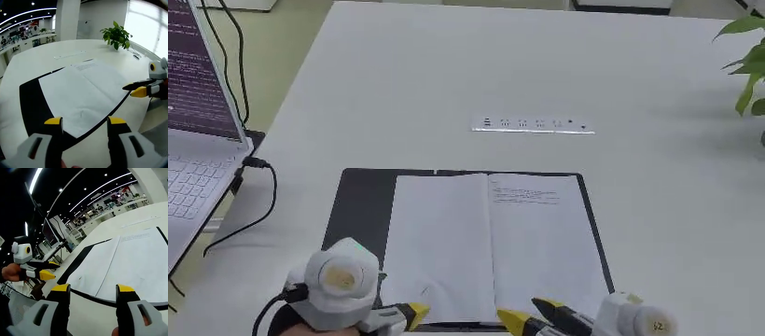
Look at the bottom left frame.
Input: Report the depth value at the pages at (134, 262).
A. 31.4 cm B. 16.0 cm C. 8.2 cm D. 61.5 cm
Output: B. 16.0 cm
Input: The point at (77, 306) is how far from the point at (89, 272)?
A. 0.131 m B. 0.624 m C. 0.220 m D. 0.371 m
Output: A. 0.131 m
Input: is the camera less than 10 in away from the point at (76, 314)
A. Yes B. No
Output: A. Yes
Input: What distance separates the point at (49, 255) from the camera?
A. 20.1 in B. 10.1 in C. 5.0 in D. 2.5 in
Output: A. 20.1 in
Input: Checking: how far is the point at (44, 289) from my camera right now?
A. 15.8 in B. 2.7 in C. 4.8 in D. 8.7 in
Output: A. 15.8 in
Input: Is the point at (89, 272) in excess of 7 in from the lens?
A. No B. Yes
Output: B. Yes
